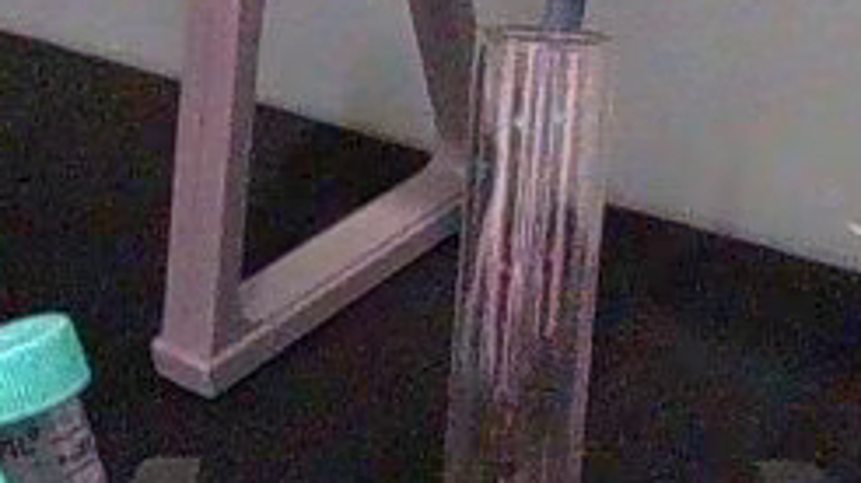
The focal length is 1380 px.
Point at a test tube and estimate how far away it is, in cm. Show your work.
Position in the image: (537, 82)
Opposite edges: (448, 401), (581, 411)
Span in pixels = √((581 − 448)² + (411 − 401)²) = 133 px
Physical span ≈ 1.7 cm
Depth = focal length × physical span ÷ span in pixels = 1380 × 1.7 ÷ 133 = 17.6 cm
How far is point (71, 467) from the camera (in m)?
0.220
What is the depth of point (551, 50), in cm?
16.8
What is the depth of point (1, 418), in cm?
21.2
